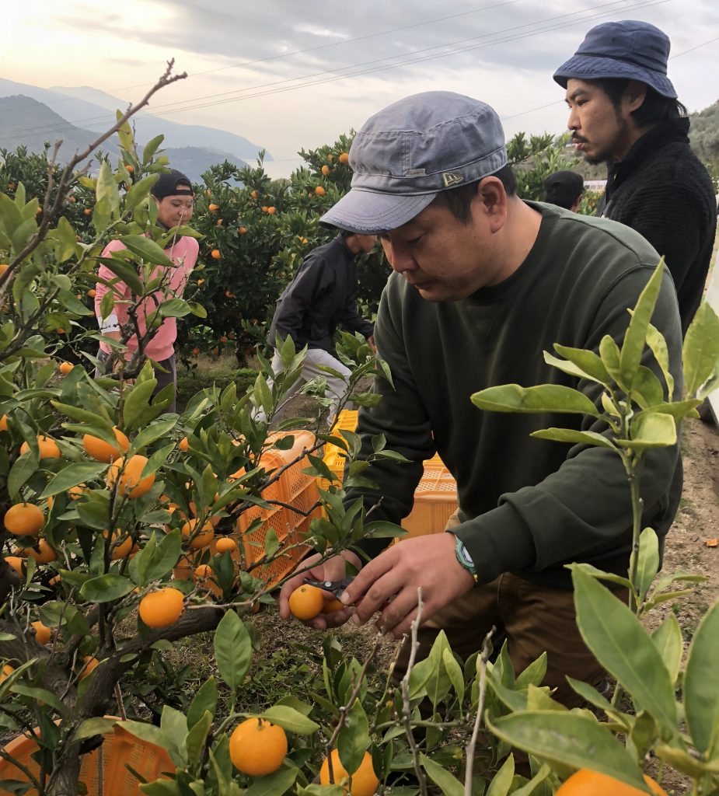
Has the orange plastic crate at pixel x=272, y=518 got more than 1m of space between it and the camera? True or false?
True
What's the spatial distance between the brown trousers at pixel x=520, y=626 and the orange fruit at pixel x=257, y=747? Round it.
0.7m
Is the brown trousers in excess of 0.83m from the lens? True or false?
True
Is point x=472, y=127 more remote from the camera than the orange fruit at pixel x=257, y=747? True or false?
True
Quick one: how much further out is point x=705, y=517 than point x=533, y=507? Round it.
1.7m
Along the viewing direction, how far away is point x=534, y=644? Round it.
1.6m
